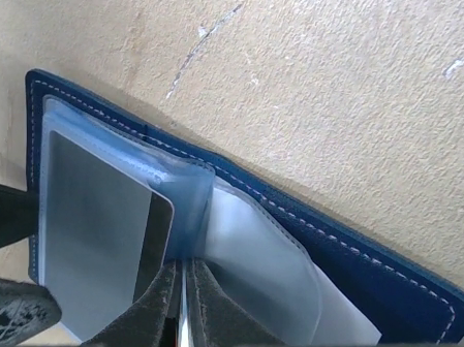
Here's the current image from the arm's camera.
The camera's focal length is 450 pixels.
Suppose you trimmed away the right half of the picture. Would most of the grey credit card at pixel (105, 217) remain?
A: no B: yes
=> B
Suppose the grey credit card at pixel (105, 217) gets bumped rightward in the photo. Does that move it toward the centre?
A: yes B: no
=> A
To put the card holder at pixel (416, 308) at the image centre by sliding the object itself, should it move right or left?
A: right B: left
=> B
